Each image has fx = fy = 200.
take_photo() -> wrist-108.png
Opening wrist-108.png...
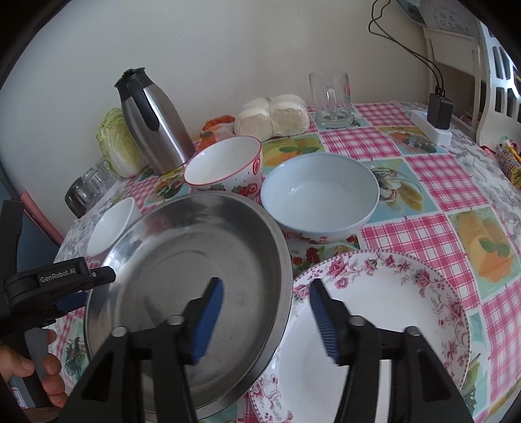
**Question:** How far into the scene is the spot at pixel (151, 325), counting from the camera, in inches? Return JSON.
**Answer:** {"answer_in": 6.3}

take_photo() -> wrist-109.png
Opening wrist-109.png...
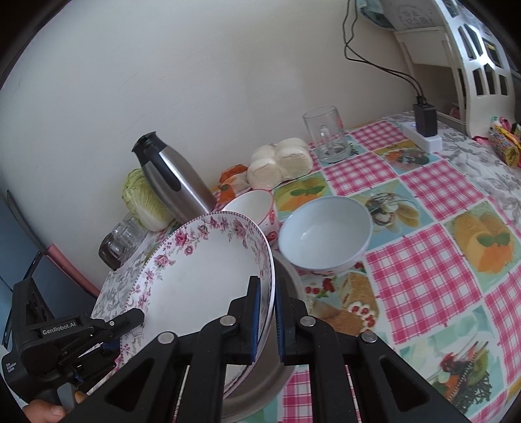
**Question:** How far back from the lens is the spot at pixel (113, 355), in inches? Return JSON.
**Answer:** {"answer_in": 5.5}

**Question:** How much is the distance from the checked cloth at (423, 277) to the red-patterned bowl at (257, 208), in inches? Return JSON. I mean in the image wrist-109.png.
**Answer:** {"answer_in": 11.0}

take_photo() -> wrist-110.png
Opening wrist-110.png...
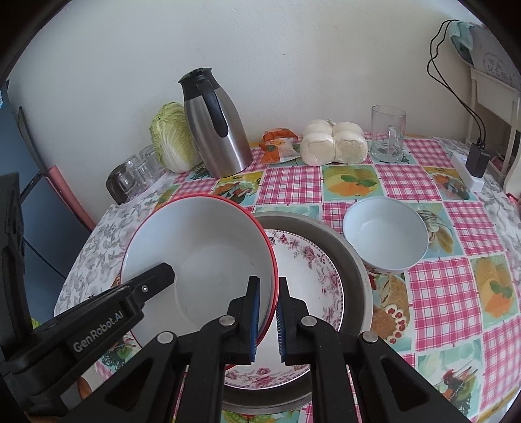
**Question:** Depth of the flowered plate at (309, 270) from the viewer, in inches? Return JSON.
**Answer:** {"answer_in": 8.6}

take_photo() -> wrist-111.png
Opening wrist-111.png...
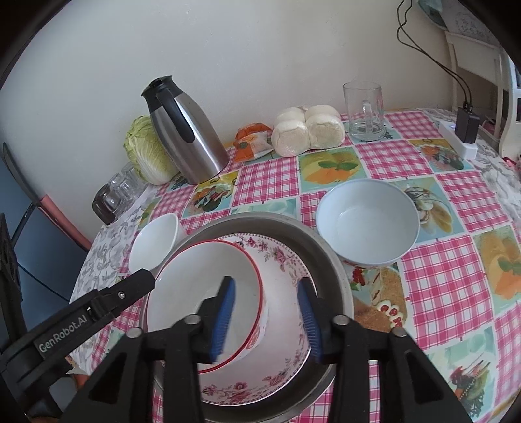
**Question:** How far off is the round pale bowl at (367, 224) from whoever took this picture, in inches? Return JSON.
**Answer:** {"answer_in": 8.3}

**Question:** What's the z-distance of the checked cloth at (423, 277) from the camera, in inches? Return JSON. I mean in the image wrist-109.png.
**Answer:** {"answer_in": 6.7}

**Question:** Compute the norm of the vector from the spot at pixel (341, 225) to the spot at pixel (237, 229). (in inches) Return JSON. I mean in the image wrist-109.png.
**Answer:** {"answer_in": 5.8}

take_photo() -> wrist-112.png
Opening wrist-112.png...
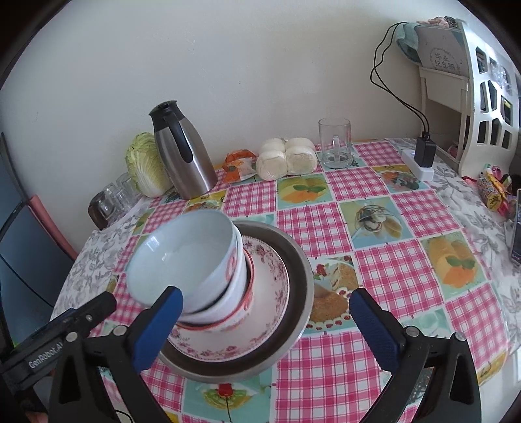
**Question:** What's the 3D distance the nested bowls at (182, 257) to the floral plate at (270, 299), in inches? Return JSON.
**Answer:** {"answer_in": 4.7}

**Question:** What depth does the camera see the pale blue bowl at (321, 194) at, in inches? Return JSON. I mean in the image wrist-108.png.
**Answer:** {"answer_in": 8.3}

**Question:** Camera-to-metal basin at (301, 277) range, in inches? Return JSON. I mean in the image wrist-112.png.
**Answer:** {"answer_in": 8.8}

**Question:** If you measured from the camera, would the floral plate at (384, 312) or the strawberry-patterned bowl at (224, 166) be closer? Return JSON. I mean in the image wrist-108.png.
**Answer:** {"answer": "floral plate"}

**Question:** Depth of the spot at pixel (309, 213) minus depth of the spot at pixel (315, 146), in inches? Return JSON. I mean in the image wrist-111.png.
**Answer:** {"answer_in": -3.1}

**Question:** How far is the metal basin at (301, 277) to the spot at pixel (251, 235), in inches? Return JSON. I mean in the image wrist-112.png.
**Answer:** {"answer_in": 4.1}

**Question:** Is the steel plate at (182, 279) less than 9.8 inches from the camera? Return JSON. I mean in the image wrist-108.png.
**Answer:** {"answer": true}

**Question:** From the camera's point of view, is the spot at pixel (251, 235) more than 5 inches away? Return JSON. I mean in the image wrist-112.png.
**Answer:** {"answer": true}

